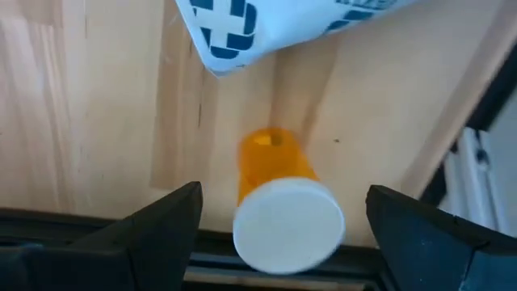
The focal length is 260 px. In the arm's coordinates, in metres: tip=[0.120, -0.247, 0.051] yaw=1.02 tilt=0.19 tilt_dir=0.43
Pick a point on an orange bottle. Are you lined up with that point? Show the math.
Orange bottle: at (278, 194)
Spot straight below the gripper: (281, 186)
Gap right in the picture ≈ -0.001 m
Gap up in the picture ≈ -0.004 m
Picture right, in the arm's axes = (cos(yaw), sin(yaw)) = (cos(1.02), sin(1.02)) = (0.523, 0.852)
Picture up, in the arm's axes = (-sin(yaw), cos(yaw)) = (-0.852, 0.523)
Move = gap right · picture right + gap up · picture up = -0.001 · (0.523, 0.852) + (-0.004) · (-0.852, 0.523) = (0.003, -0.003) m
Target = tip + move = (0.120, -0.247) + (0.003, -0.003) = (0.123, -0.250) m
Length of the move = √(0.003² + (-0.003)²) = 0.004 m
Lined up (within 0.02 m)? 0.004 < 0.02, so yes
